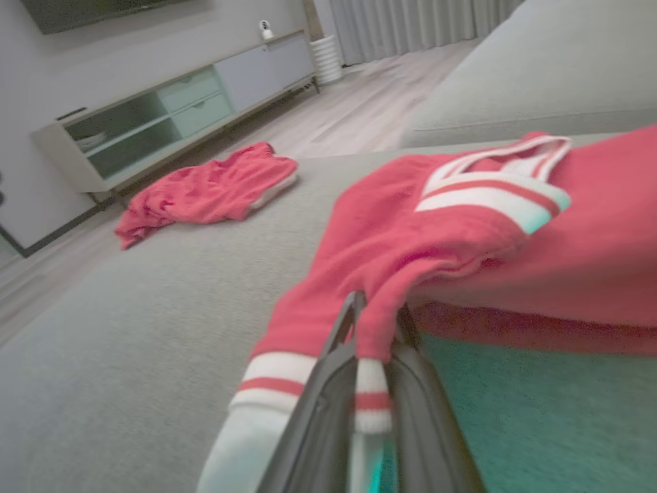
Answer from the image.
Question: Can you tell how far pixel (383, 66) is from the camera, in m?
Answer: Roughly 3.31 metres from the viewpoint.

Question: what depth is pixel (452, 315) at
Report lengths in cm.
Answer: I'd estimate 16 centimetres.

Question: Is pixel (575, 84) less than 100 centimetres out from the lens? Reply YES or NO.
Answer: YES

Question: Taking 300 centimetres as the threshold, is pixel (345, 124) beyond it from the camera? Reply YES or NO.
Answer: NO

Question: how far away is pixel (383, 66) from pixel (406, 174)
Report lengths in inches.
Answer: Roughly 141 inches in a straight line.

